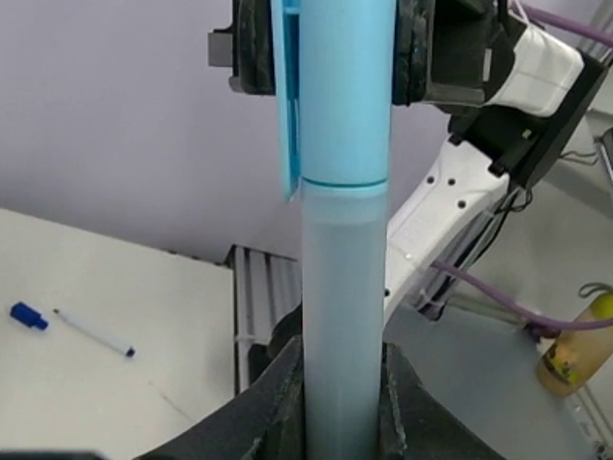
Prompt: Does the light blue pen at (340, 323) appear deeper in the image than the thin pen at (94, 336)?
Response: nope

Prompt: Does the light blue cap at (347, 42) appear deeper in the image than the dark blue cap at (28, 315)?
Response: nope

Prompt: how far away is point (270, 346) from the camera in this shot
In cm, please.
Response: about 54.4 centimeters

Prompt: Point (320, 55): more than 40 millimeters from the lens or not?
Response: yep

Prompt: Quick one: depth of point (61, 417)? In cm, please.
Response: about 53.0 centimeters

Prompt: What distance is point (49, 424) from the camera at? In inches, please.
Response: about 20.5 inches

